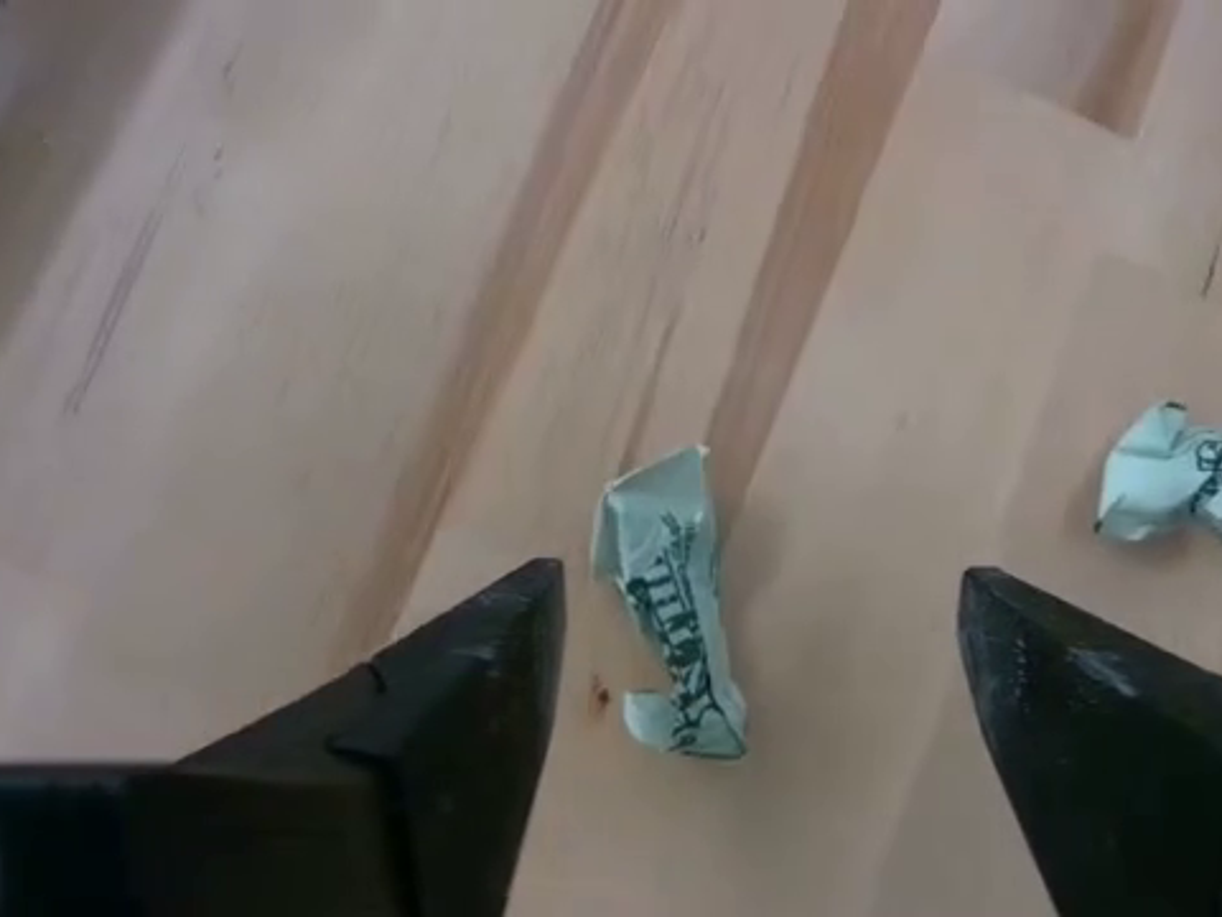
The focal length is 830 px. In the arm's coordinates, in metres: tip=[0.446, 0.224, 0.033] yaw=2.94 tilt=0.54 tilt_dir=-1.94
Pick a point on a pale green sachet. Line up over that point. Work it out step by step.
Pale green sachet: pixel (658, 518)
Going straight down, the gripper lands at: (746, 611)
Error right in the image ≈ -0.015 m
Error up in the image ≈ 0.014 m
Image right, in the arm's axes = (cos(yaw), sin(yaw)) = (cos(2.94), sin(2.94)) = (-0.980, 0.200)
Image up, in the arm's axes = (-sin(yaw), cos(yaw)) = (-0.200, -0.980)
Move = error right × image right + error up × image up = -0.015 × (-0.980, 0.200) + 0.014 × (-0.200, -0.980) = (0.012, -0.017) m
Goal = tip + move = (0.446, 0.224) + (0.012, -0.017) = (0.458, 0.207) m
Length of the move = √(0.012² + (-0.017)²) = 0.021 m
Lined up to begin with (within 0.02 m)? 0.021 ≥ 0.02, so no
